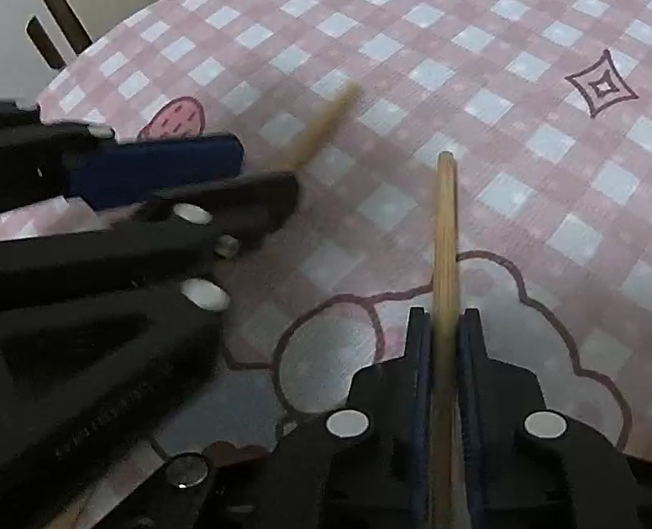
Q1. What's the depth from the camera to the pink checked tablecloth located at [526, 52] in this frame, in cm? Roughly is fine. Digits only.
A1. 16

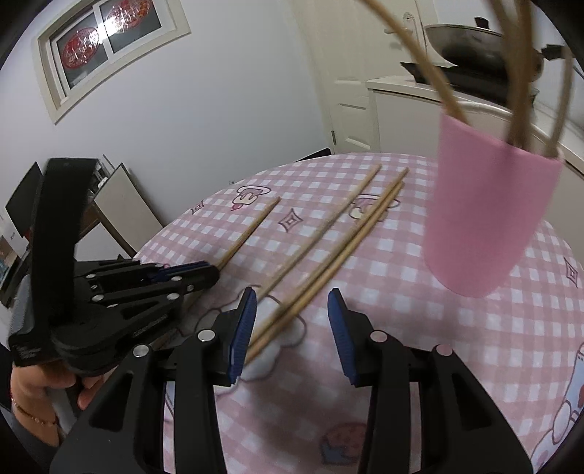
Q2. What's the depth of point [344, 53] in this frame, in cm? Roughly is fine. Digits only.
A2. 89

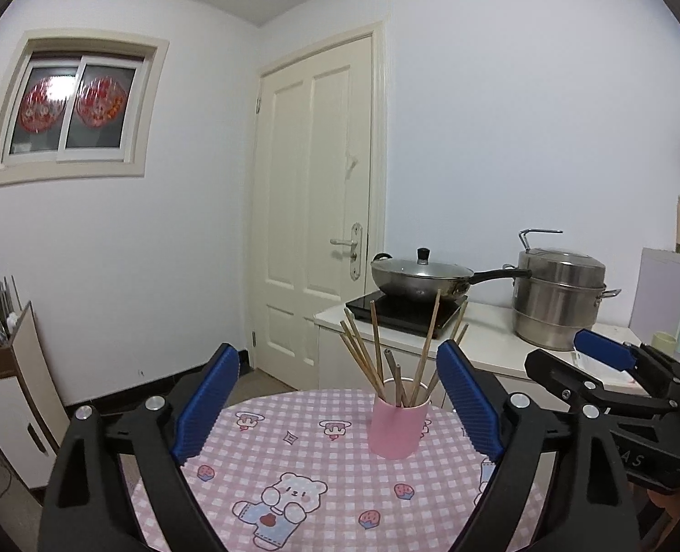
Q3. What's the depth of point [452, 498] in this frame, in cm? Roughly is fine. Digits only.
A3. 27

